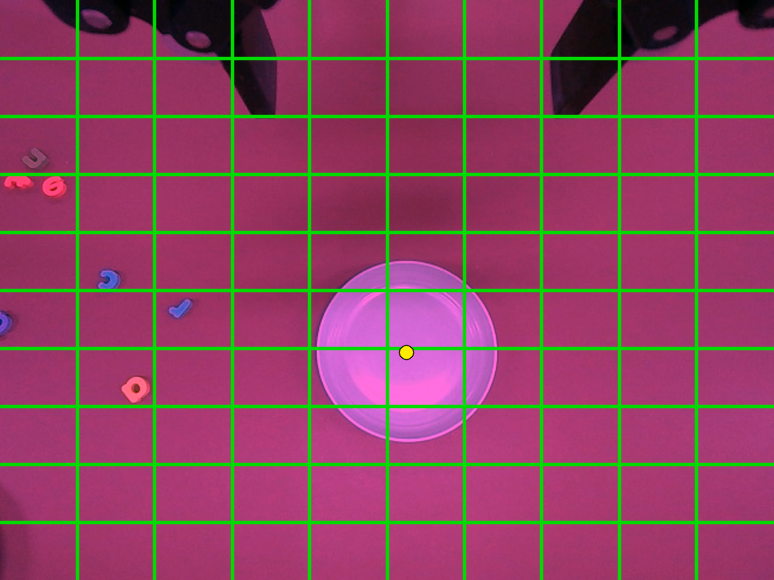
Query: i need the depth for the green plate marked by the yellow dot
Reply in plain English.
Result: Close to 21.0 inches.
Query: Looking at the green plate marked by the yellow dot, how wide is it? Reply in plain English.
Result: It measures about 7.8 inches.
